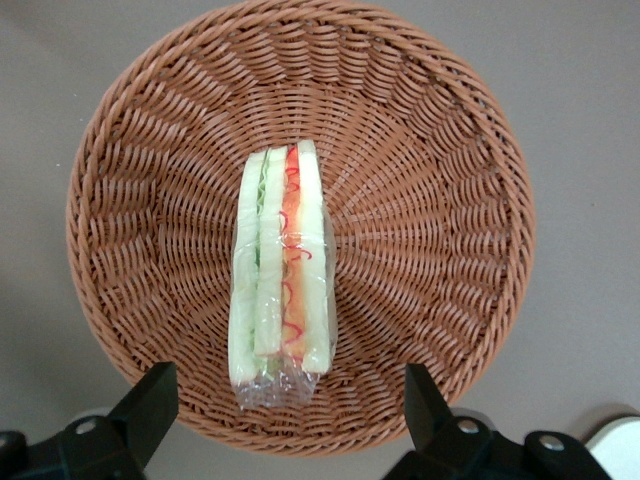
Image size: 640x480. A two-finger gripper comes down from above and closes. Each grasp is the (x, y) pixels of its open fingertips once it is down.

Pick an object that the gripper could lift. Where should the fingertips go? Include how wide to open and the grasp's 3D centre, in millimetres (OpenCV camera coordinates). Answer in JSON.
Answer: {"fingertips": [[213, 265], [349, 254]], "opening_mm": 73, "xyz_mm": [-22, 8, 207]}

